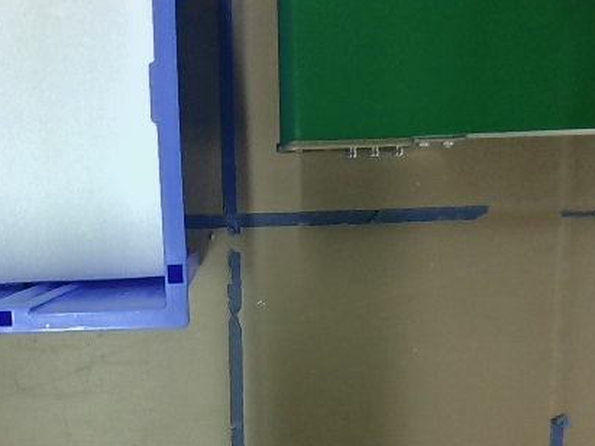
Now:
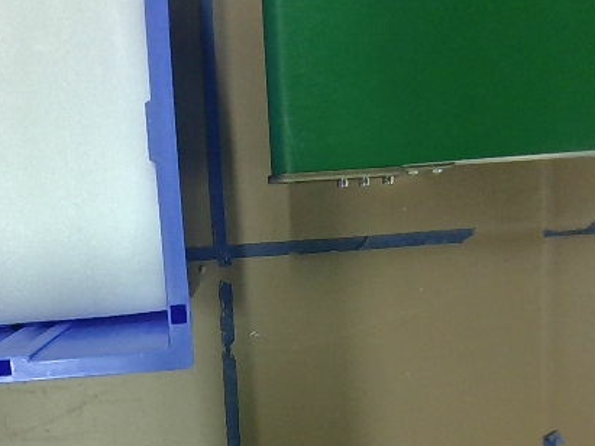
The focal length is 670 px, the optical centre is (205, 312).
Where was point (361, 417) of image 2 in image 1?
[364, 391]
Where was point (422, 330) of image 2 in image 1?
[430, 307]
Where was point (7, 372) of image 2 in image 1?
[8, 323]
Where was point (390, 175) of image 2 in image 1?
[399, 147]
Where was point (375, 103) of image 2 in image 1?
[386, 72]
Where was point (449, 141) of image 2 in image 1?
[460, 112]
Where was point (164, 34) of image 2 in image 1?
out of view
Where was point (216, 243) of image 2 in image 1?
[226, 212]
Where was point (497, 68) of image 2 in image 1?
[513, 39]
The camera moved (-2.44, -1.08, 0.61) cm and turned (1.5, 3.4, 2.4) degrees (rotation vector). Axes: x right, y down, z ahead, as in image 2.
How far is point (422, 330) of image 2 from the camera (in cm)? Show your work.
Same point in image 1: (430, 307)
Lens distortion: small
With the camera's turn undone = (430, 307) rotated by (-1.5, -3.4, -2.4) degrees = (387, 316)
Disparity in x = 387 - 422 = -35 px
Pixels from centre = 387 - 205 = 182 px
Depth = (focal length * move right - pixels from centre * move ahead) / disparity = (670 * (-2.44) - 182 * 0.61) / (-35) = (-1634.8 - 111.02) / (-35) = -1745.82 / (-35) = 49.9 cm
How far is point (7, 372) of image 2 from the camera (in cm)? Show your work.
Same point in image 1: (8, 323)
Lens distortion: small
With the camera's turn undone = (8, 323) rotated by (-1.5, -3.4, -2.4) degrees = (-35, 350)
Disparity in x = -35 - 7 = -42 px
Pixels from centre = -35 - 205 = -240 px
Depth = (focal length * move right - pixels from centre * move ahead) / disparity = (670 * (-2.44) - (-240) * 0.61) / (-42) = (-1634.8 - (-146.4)) / (-42) = -1488.4 / (-42) = 35.4 cm
